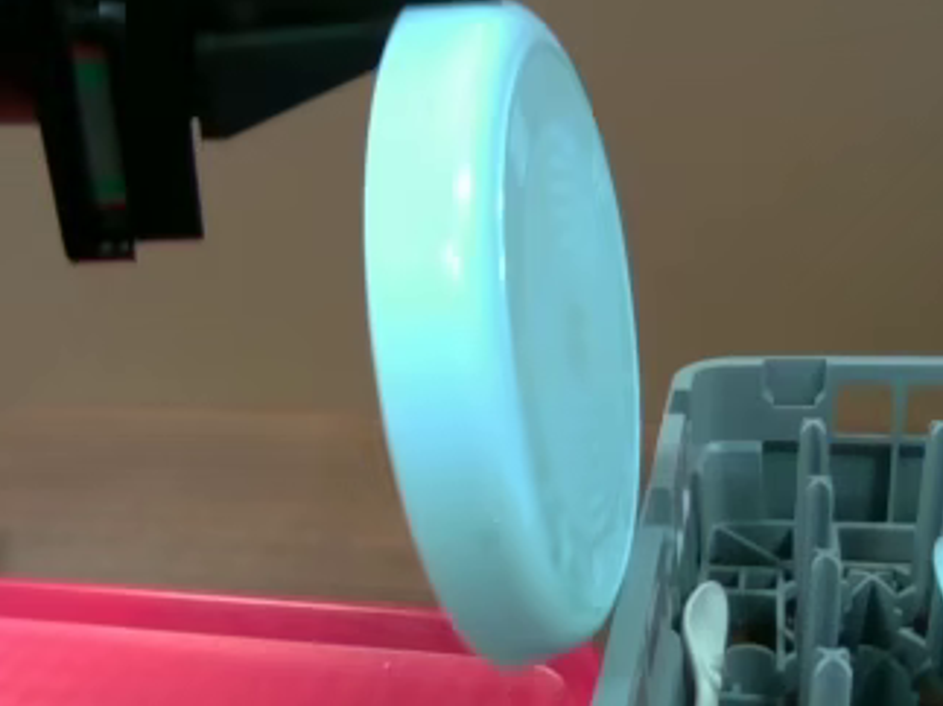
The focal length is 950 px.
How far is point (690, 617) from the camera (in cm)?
36.6
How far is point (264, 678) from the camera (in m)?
0.42
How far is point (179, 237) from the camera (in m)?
0.20
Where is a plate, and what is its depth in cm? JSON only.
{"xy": [506, 339], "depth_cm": 19.3}
